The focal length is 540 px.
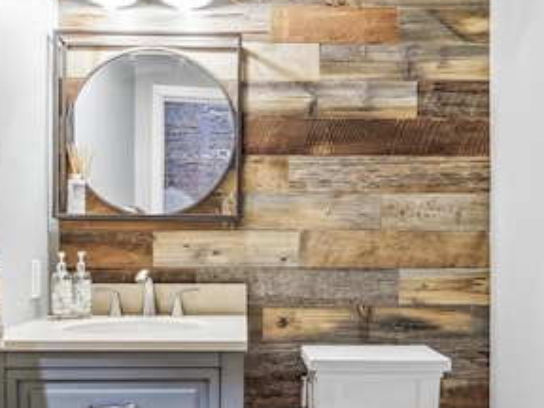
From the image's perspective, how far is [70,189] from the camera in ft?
6.29

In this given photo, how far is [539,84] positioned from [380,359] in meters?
0.96

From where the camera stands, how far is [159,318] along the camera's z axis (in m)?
1.82

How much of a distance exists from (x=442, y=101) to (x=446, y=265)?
60cm

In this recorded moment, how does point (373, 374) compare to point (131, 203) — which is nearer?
point (373, 374)

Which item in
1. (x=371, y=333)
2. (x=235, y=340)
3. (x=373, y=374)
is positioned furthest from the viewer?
(x=371, y=333)

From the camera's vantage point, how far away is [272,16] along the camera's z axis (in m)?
2.06

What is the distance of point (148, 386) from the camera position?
129 centimetres

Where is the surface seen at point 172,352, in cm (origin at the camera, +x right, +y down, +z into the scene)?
(-25, 38, 130)

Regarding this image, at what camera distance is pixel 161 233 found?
1.96m

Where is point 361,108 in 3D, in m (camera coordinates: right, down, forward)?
(0.32, -0.34, 2.03)

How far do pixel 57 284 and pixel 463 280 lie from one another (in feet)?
4.76

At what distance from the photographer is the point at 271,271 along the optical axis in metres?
1.95

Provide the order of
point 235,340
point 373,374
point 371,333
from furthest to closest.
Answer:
point 371,333 → point 373,374 → point 235,340

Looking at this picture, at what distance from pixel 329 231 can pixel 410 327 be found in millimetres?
464

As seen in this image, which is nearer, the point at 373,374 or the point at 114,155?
the point at 373,374

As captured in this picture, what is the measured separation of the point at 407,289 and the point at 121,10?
4.81 ft

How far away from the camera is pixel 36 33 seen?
185 centimetres

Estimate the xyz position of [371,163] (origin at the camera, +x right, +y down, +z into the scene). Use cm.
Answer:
(36, -14, 201)

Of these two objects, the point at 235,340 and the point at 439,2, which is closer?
the point at 235,340

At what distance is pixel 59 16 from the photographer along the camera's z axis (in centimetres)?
204

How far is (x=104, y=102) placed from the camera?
6.59 ft

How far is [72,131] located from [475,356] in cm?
169
